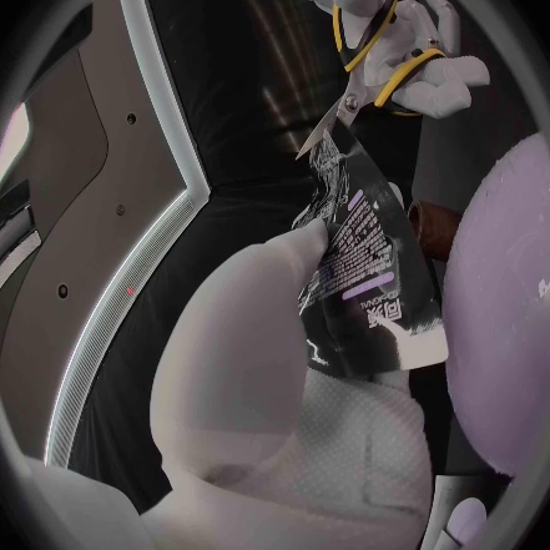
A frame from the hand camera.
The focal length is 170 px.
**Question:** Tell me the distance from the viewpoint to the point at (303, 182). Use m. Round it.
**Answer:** 1.10 m.

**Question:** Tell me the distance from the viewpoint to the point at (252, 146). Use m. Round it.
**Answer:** 1.04 m.

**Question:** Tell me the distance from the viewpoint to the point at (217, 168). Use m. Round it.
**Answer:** 1.25 m.

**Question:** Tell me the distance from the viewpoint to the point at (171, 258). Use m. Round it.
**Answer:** 1.12 m.

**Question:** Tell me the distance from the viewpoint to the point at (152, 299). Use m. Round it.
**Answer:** 0.94 m.

